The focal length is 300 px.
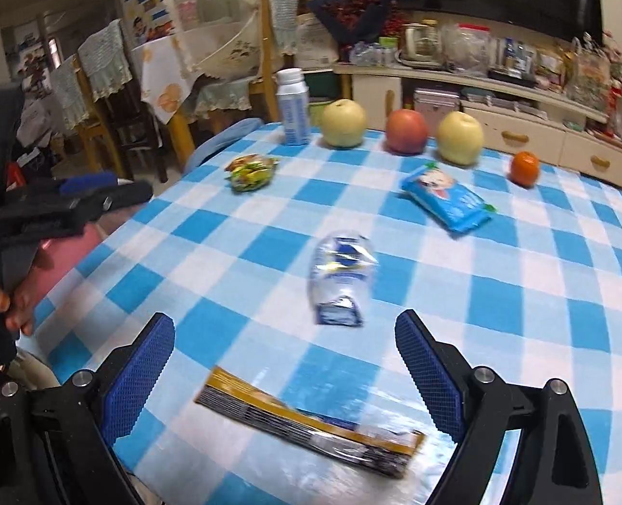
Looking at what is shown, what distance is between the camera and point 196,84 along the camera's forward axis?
1.33 metres

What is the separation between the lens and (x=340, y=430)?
151mm

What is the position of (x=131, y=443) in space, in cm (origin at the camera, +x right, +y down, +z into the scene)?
(-12.6, 14.3, 15.3)

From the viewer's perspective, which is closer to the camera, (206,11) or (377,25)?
(377,25)

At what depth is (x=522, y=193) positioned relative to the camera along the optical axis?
33.4 centimetres

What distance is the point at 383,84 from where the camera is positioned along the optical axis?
1.22 metres

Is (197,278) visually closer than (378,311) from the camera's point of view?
No

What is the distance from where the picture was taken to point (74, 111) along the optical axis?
1.19 meters

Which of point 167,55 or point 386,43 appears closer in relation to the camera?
point 167,55

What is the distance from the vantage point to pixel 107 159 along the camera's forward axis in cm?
181.4

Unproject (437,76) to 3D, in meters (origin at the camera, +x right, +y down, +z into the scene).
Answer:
(0.589, -0.781, 1.080)

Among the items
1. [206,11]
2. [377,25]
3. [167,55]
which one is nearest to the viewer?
[167,55]

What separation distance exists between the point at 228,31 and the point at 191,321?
1.61 metres

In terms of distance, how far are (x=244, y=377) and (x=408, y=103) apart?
144.5 cm

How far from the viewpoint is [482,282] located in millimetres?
240

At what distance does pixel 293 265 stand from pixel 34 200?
22.3 centimetres

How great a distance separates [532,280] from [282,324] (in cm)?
24.2

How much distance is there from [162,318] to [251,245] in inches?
8.31

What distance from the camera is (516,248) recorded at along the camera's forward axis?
0.26 m

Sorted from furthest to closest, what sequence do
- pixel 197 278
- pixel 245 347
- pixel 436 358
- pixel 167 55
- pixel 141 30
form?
1. pixel 141 30
2. pixel 167 55
3. pixel 197 278
4. pixel 245 347
5. pixel 436 358

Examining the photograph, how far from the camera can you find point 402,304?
0.24 metres

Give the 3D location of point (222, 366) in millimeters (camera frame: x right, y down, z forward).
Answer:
(-66, 88, 207)

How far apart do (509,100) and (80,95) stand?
227.6 centimetres
